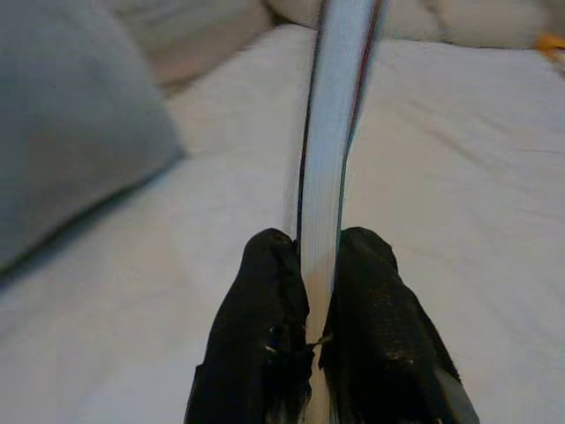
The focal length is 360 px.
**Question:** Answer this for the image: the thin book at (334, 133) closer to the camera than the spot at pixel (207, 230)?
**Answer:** Yes

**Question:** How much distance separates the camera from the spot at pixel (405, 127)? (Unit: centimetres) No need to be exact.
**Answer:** 55 centimetres

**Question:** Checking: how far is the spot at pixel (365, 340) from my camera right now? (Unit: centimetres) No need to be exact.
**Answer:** 6 centimetres

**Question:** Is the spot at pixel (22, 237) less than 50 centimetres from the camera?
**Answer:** Yes

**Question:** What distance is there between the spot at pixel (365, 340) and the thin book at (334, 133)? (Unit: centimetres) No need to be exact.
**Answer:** 4 centimetres

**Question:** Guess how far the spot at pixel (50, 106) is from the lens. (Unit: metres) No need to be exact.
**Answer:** 0.28 metres

